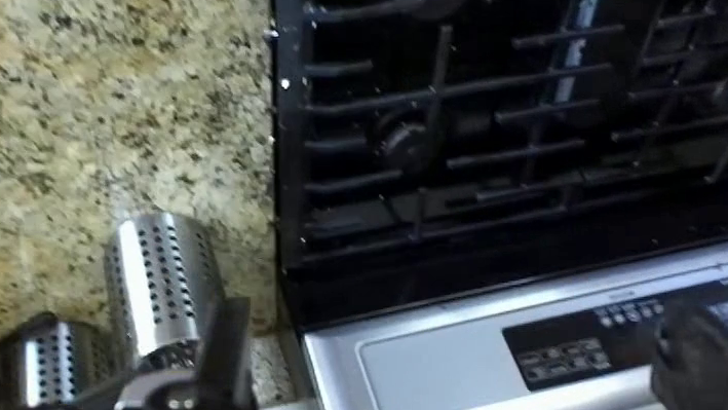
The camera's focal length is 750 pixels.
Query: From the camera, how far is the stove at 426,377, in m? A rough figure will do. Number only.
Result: 0.83
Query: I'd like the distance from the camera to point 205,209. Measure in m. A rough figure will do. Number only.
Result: 0.83
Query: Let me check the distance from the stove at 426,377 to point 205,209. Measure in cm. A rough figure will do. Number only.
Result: 31
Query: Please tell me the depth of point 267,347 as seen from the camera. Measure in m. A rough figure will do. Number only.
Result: 0.99
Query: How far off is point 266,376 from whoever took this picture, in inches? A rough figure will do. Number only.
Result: 38
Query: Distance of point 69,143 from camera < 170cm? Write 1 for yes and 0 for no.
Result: 1
